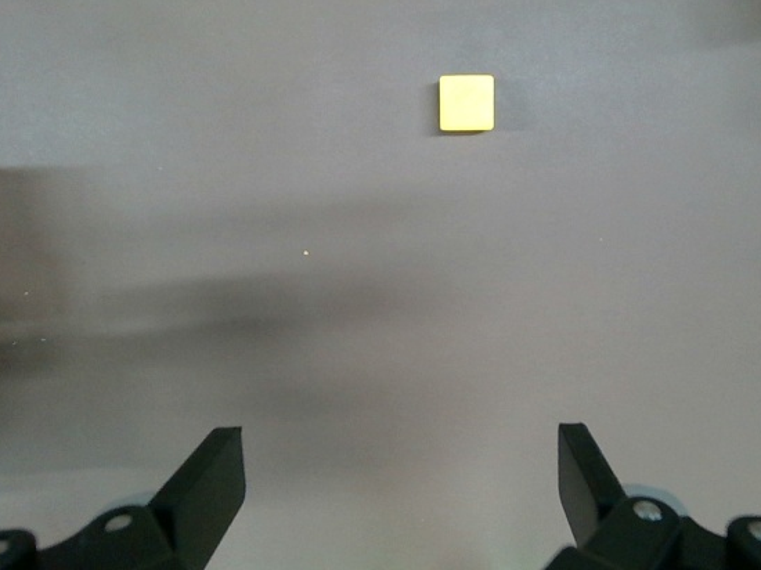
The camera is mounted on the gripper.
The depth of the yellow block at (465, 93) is 0.498 m.
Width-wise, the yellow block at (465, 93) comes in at 0.049 m.
